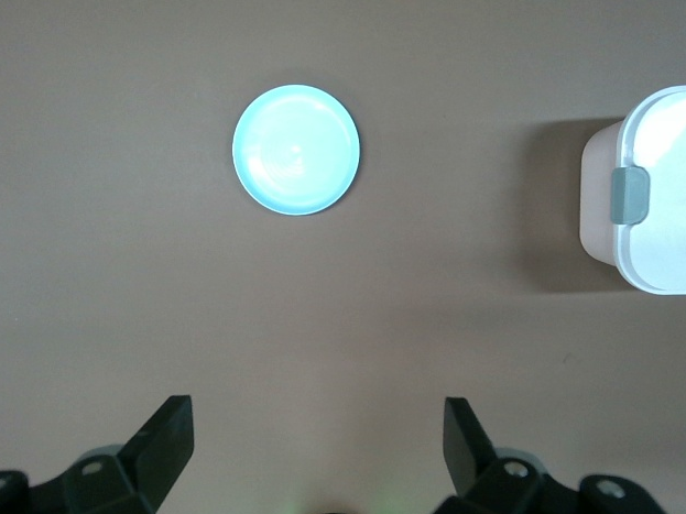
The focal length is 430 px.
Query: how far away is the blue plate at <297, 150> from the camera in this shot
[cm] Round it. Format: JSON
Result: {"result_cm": 63}
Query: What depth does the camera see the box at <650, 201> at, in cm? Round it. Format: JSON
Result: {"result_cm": 48}
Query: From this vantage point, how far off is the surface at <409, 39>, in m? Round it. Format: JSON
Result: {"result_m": 0.61}
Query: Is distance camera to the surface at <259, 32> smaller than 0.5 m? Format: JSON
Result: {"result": false}
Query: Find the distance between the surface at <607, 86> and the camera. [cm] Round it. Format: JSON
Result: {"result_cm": 61}
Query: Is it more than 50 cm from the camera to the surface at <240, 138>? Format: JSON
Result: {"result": true}
